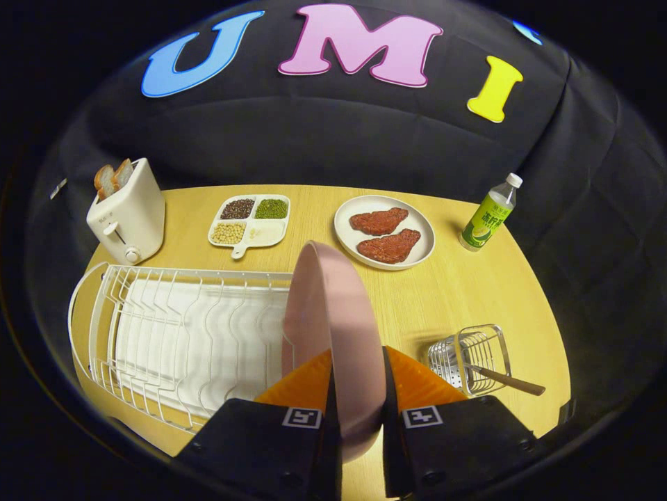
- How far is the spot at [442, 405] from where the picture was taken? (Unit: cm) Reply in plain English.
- Approximately 5.8 cm.
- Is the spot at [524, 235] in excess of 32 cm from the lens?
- yes
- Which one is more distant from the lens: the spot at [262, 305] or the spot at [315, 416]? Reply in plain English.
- That would be the spot at [262, 305].
